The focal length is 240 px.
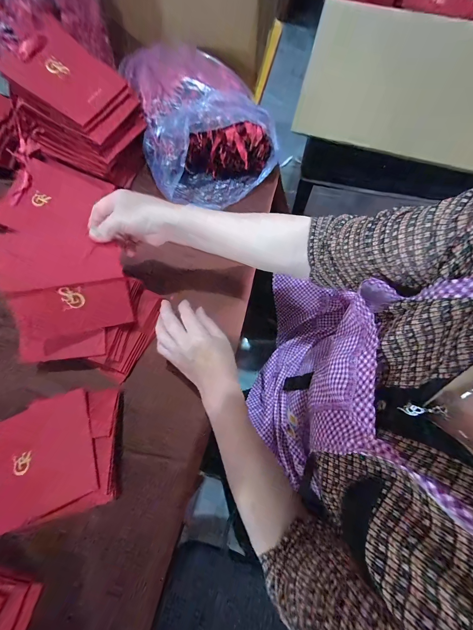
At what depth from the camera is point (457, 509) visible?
0.128 m

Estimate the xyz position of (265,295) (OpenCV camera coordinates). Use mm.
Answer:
(107, -72, 900)

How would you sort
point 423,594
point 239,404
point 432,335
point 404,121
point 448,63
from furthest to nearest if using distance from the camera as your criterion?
point 404,121
point 448,63
point 239,404
point 432,335
point 423,594

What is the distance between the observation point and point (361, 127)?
57.6cm

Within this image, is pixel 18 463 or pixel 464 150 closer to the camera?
pixel 18 463

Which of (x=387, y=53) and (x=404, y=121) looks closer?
(x=387, y=53)

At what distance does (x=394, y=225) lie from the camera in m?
0.248

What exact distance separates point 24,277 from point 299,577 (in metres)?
0.440

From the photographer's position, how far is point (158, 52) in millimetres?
449

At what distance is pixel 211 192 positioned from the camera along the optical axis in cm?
50.7

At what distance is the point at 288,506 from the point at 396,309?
0.249 meters

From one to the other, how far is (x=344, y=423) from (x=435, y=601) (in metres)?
0.123

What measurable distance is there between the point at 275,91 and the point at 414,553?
1.790 m

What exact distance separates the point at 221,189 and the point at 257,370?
0.630 meters

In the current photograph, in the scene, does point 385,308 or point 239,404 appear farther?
point 239,404

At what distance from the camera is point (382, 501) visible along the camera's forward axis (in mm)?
179

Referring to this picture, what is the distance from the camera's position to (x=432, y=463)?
0.161 metres

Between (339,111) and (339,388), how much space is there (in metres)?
0.638

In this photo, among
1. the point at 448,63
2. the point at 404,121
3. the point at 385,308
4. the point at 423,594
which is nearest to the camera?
the point at 423,594

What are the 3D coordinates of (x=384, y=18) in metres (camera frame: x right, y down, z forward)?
(0.243, -0.487, 0.393)

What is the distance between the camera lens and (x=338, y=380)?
0.269m

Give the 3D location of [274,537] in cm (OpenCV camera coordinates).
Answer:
(4.0, 23.6, 25.5)

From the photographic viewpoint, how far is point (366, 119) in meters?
0.556
